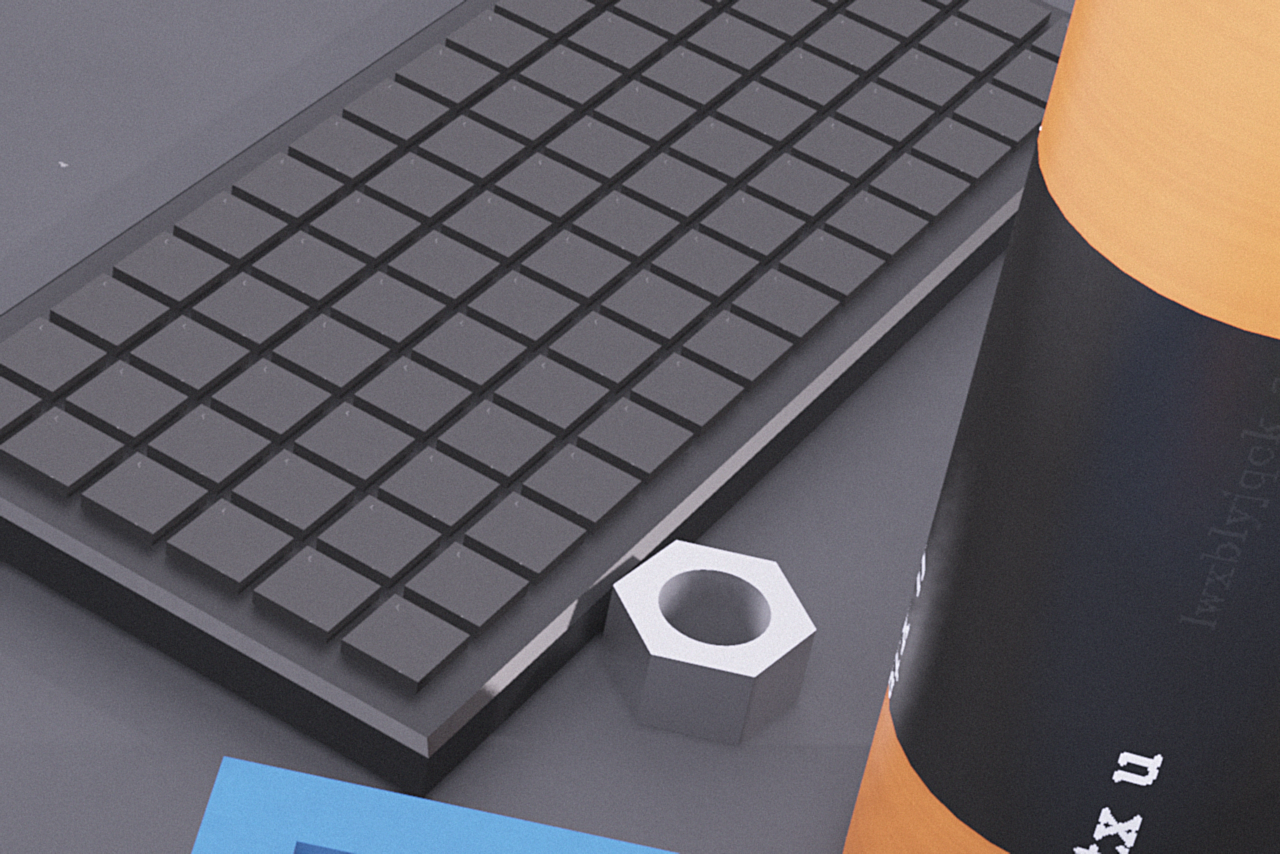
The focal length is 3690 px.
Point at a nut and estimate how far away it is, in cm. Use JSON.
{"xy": [699, 672], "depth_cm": 64.7}
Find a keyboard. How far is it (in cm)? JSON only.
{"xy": [500, 338], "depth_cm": 71.1}
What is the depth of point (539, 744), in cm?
64.9
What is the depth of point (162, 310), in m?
0.700
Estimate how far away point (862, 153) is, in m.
0.781
